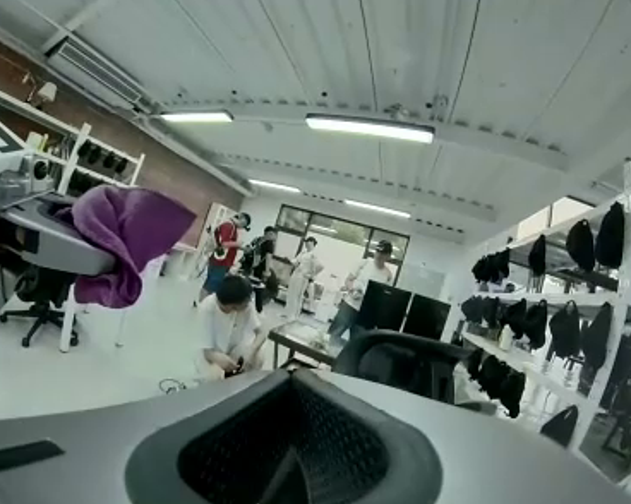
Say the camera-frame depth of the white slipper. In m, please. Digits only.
White slipper not found.
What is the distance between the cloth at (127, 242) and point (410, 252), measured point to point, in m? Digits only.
5.23
